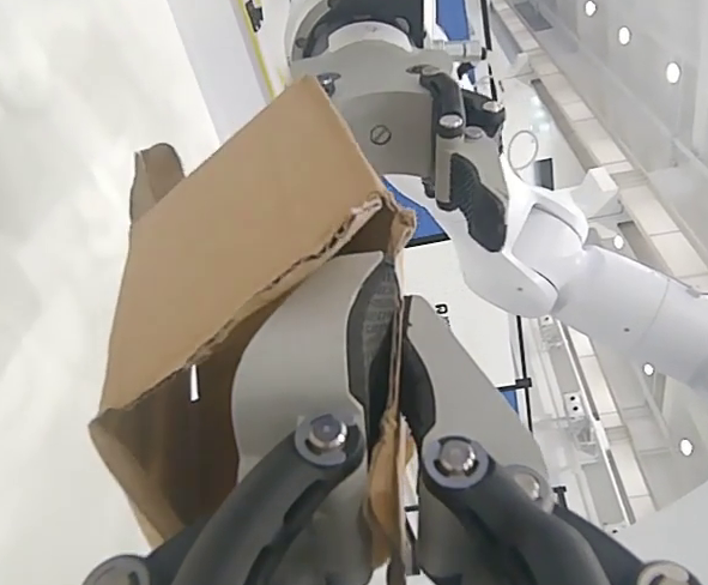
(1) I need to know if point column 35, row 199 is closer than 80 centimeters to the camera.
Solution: Yes
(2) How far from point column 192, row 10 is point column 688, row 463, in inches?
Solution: approx 206.8 inches
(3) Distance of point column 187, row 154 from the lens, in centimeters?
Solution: Approximately 57.6 centimeters.
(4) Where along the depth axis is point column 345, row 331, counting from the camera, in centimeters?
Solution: Close to 10.6 centimeters.
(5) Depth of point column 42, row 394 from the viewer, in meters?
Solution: The depth is 0.333 meters.
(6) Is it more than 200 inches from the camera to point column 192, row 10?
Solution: No
